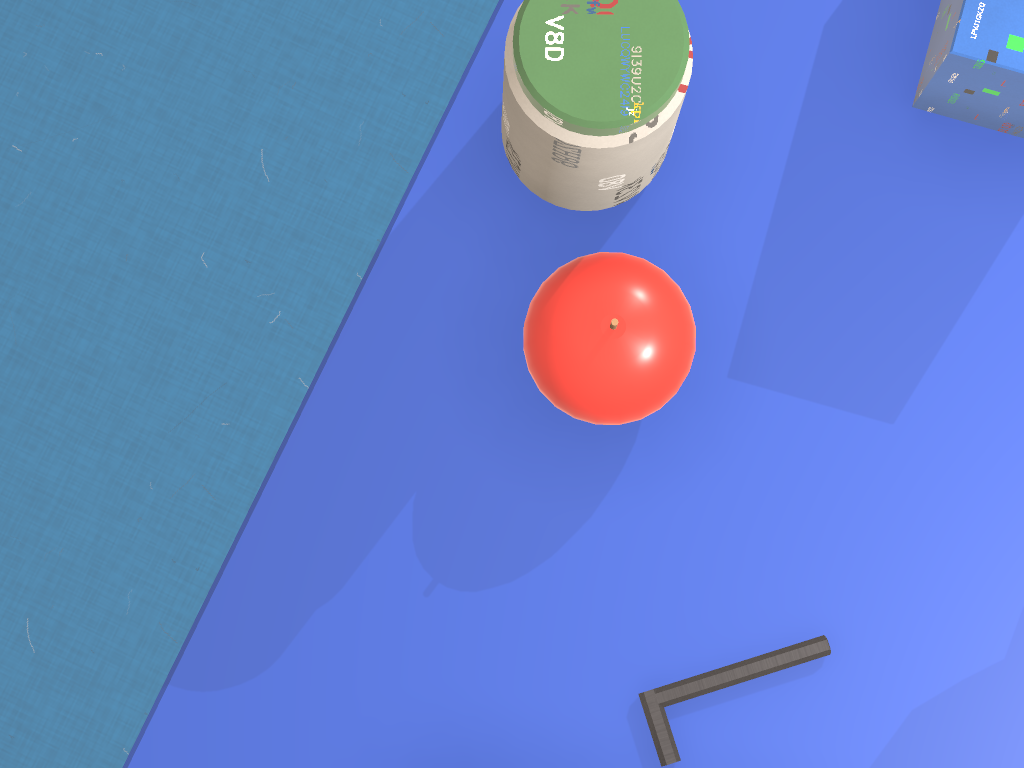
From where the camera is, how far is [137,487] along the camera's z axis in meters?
1.809

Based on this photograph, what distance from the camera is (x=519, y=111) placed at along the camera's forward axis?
926mm

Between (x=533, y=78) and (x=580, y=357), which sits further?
(x=580, y=357)

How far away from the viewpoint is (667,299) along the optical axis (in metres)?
0.975

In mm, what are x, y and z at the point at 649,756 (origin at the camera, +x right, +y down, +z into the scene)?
(51, 138, 1003)

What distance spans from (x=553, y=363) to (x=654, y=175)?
96mm

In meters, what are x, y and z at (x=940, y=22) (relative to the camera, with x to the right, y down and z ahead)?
(0.162, -0.136, 1.019)

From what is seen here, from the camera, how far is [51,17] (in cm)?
185.1

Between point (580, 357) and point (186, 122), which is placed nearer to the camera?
point (580, 357)

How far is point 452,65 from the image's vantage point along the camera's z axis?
72.85 inches

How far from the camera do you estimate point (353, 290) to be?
182.9 cm

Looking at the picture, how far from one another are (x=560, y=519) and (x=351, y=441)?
0.084 metres

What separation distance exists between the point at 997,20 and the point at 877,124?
0.298 ft

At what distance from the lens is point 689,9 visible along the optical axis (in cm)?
104.1

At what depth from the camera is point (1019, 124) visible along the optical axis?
3.342ft

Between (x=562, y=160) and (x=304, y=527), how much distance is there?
0.579ft
